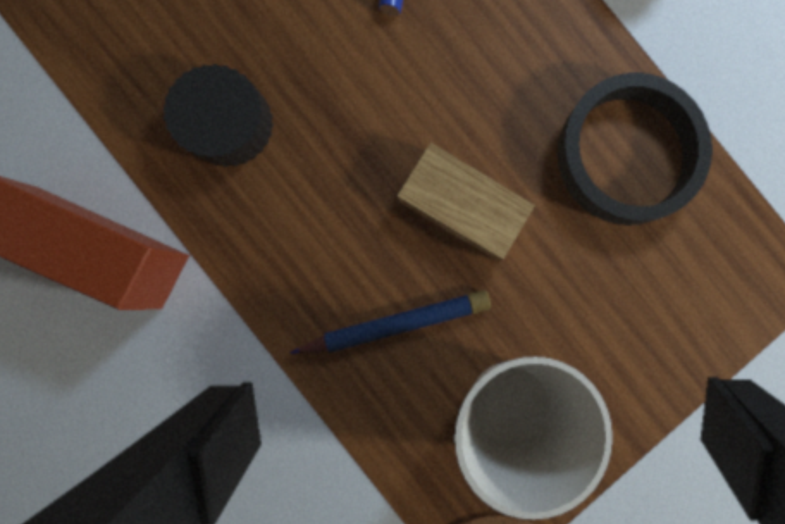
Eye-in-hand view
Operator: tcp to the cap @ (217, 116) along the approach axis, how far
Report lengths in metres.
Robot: 0.235 m
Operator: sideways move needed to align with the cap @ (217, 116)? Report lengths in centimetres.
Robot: Left: 15.2 cm
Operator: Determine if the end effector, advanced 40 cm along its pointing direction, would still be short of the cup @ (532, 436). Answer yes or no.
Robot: No
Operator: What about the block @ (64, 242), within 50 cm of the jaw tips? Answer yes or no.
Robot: Yes
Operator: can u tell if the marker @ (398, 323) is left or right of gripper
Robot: Left
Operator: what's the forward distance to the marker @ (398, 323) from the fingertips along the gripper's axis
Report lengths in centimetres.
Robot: 20.9 cm
